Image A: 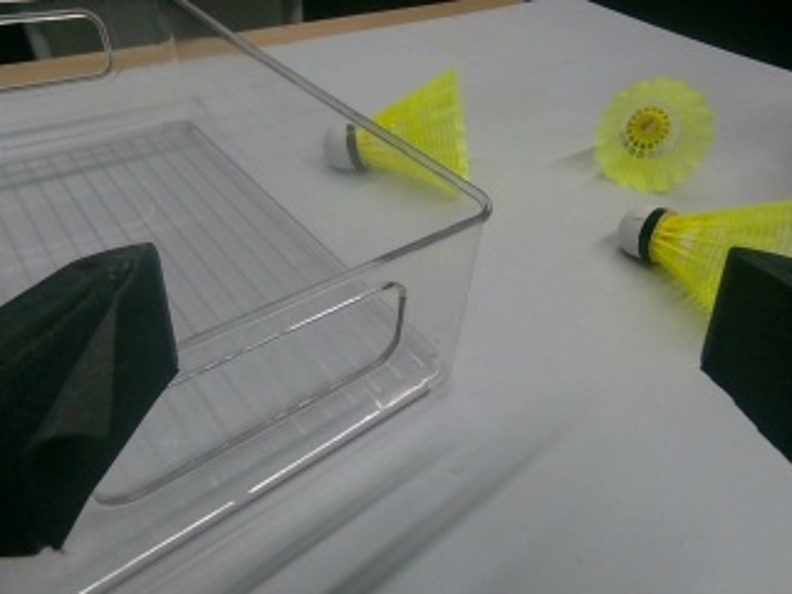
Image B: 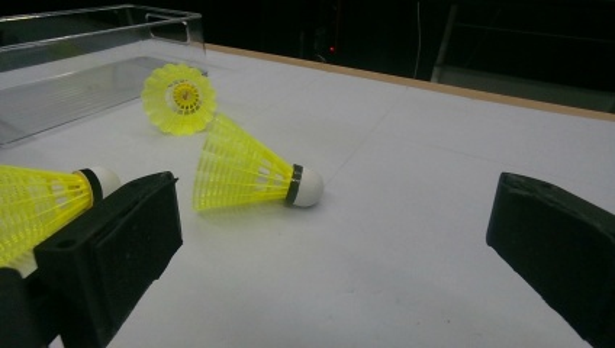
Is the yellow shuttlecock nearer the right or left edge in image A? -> Right.
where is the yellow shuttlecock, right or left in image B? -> Left.
